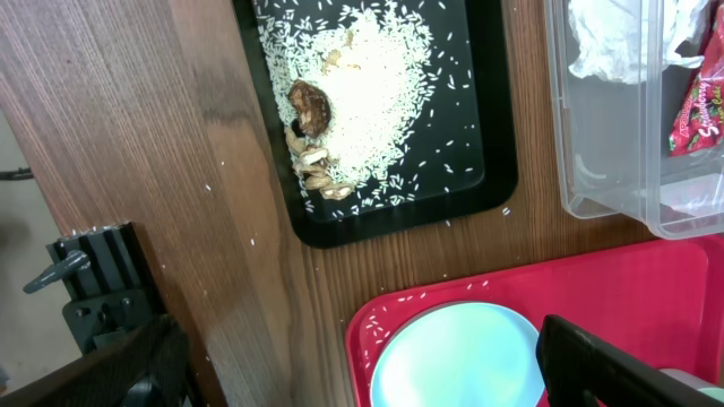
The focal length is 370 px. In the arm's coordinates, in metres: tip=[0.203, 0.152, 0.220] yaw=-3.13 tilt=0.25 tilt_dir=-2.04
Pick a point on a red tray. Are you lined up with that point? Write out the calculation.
Red tray: at (637, 293)
Where the gripper would land: (330, 181)
Offset right in the picture: about 0.335 m
Offset up in the picture: about -0.129 m
Picture right, in the arm's axes = (cos(yaw), sin(yaw)) = (cos(-3.13), sin(-3.13)) = (-1.000, -0.012)
Picture up, in the arm's axes = (-sin(yaw), cos(yaw)) = (0.012, -1.000)
Move = offset right * picture right + offset up * picture up = 0.335 * (-1.000, -0.012) + (-0.129) * (0.012, -1.000) = (-0.337, 0.125) m
Target = tip + move = (0.203, 0.152) + (-0.337, 0.125) = (-0.134, 0.277) m
Length of the move = sqrt((-0.337)^2 + 0.125^2) = 0.359 m
Lined up (within 0.02 m)? 0.359 >= 0.02, so no
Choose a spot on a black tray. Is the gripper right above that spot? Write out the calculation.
Black tray: at (481, 152)
Where the gripper would land: (330, 181)
Offset right in the picture: about 0.137 m
Offset up in the picture: about 0.025 m
Picture right, in the arm's axes = (cos(yaw), sin(yaw)) = (cos(-3.13), sin(-3.13)) = (-1.000, -0.012)
Picture up, in the arm's axes = (-sin(yaw), cos(yaw)) = (0.012, -1.000)
Move = offset right * picture right + offset up * picture up = 0.137 * (-1.000, -0.012) + 0.025 * (0.012, -1.000) = (-0.137, -0.027) m
Target = tip + move = (0.203, 0.152) + (-0.137, -0.027) = (0.066, 0.125) m
Length of the move = sqrt((-0.137)^2 + (-0.027)^2) = 0.140 m
Lined up (within 0.02 m)? 0.140 >= 0.02, so no
